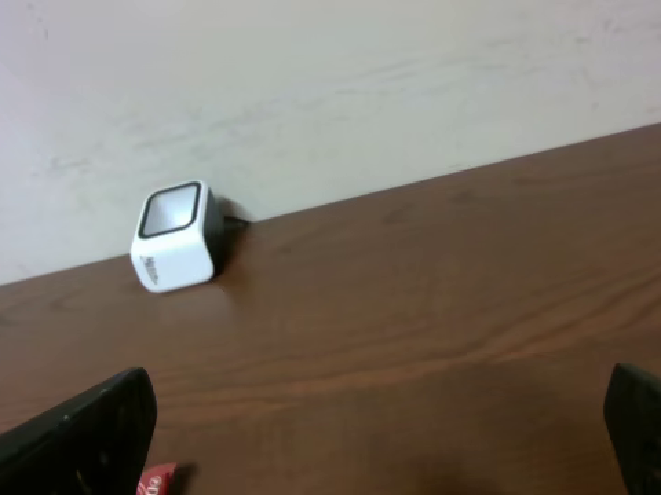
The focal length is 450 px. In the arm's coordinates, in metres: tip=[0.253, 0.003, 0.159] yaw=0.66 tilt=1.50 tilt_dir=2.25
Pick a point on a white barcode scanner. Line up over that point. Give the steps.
White barcode scanner: at (175, 237)
Where the gripper would land: below the image
Error right in the image ≈ -0.249 m
Error up in the image ≈ 0.361 m
Image right, in the arm's axes = (cos(yaw), sin(yaw)) = (cos(0.66), sin(0.66)) = (0.790, 0.613)
Image up, in the arm's axes = (-sin(yaw), cos(yaw)) = (-0.613, 0.790)
Move = error right × image right + error up × image up = -0.249 × (0.790, 0.613) + 0.361 × (-0.613, 0.790) = (-0.418, 0.133) m
New position = tip + move = (0.253, 0.003) + (-0.418, 0.133) = (-0.165, 0.136) m
Distance to move = √((-0.418)² + 0.133²) = 0.439 m
Lined up before moving (within 0.02 m)? 0.439 ≥ 0.02, so no
